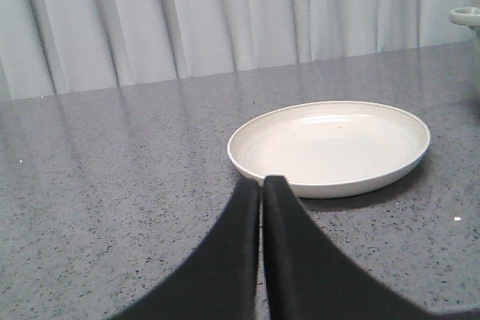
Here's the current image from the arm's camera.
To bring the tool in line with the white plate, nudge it right.
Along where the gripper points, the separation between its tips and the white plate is 284 mm.
